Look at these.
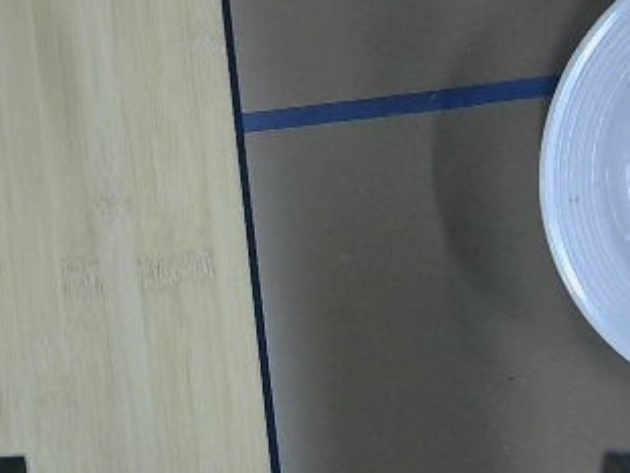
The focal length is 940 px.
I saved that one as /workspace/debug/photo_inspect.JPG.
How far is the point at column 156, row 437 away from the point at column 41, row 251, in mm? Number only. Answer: 112
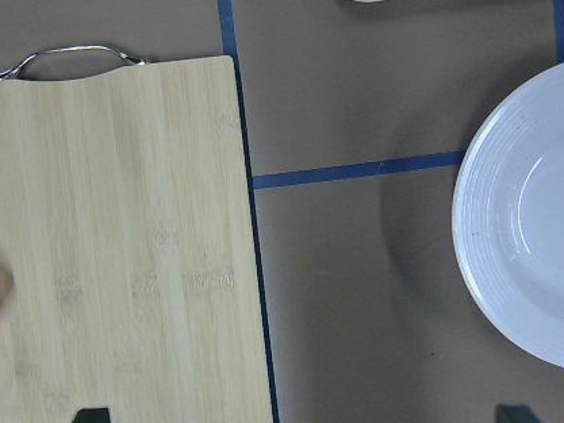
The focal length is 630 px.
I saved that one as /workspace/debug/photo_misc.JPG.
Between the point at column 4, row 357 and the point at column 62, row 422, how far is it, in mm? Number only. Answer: 67
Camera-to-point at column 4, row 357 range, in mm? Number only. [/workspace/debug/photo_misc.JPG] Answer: 475
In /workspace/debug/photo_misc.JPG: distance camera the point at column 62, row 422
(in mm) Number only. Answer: 480
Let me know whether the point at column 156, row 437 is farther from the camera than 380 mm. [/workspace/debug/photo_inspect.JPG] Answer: yes
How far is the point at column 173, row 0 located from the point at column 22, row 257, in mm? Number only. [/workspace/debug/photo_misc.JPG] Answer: 224
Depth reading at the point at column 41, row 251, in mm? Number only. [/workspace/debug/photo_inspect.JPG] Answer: 468
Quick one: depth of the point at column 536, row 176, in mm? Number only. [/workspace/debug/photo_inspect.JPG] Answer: 481
